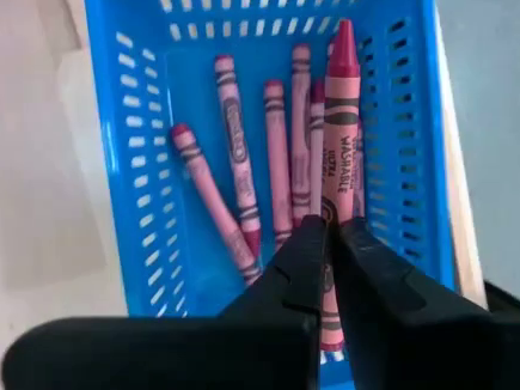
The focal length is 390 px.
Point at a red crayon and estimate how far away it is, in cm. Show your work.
Pixel: (225, 62)
Opposite edges: (222, 55), (255, 256)
Size in pixels = sqrt((255 - 222)**2 + (256 - 55)**2) = 204 px
True size ~ 9.0 cm
Distance = focal length * true size / size in pixels = 390 * 9.0 / 204 = 17.2 cm
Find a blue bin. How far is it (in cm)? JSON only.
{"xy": [177, 12], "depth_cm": 14.2}
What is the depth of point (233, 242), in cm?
17.3
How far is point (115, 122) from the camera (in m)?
0.12
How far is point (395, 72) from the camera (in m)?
0.16
